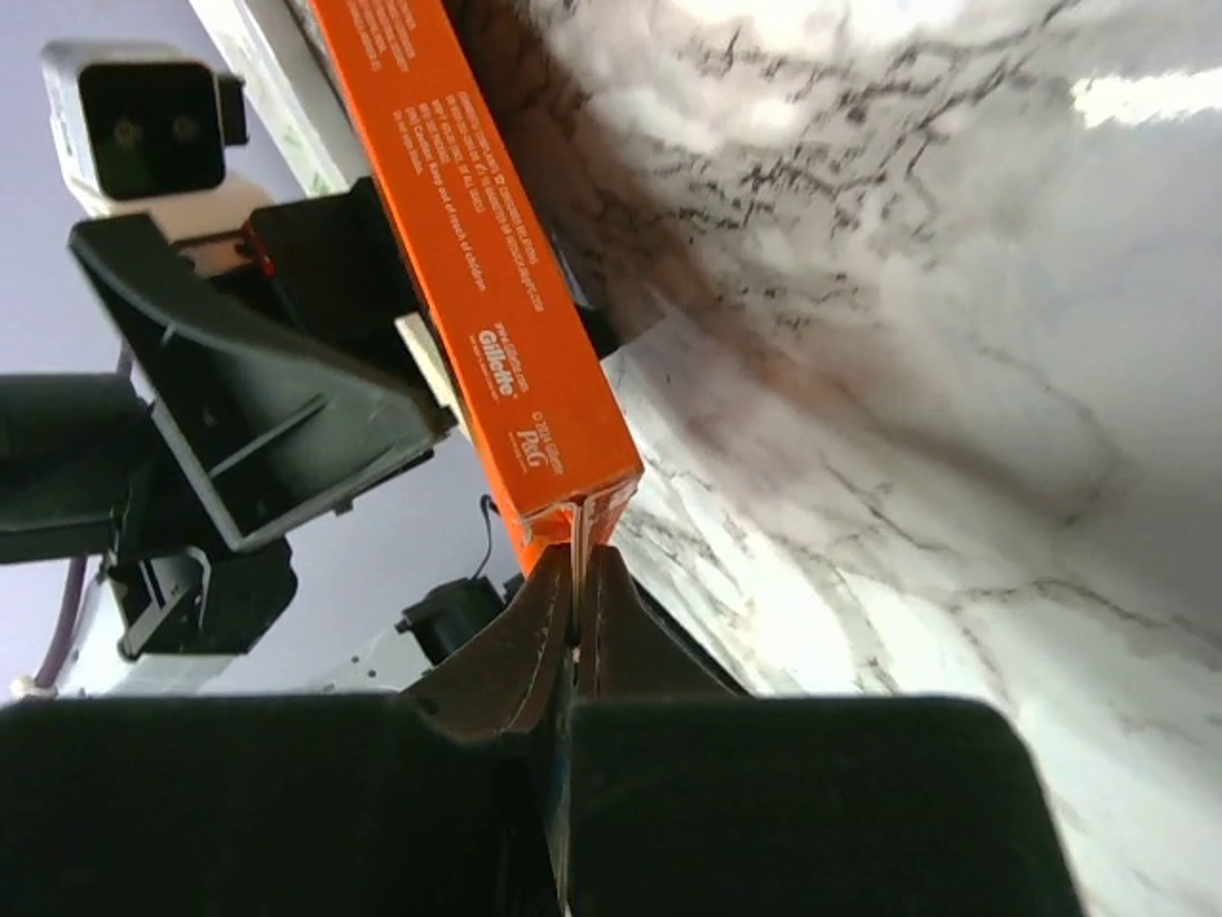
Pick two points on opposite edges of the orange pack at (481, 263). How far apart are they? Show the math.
Real size ≈ 2.6 cm
Edge pixels: (419, 287), (547, 238)
Size in pixels = sqrt((547 - 419)^2 + (287 - 238)^2) = 137 px
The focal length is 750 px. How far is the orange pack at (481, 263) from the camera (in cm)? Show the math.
Distance from the camera = focal length * real size / size in pixels = 750 * 2.6 / 137 = 14.2 cm
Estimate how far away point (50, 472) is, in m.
0.253
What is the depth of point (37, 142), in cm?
57.9
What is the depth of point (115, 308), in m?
0.200
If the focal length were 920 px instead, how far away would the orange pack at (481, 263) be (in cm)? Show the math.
Distance from the camera = focal length * real size / size in pixels = 920 * 2.6 / 137 = 17.5 cm
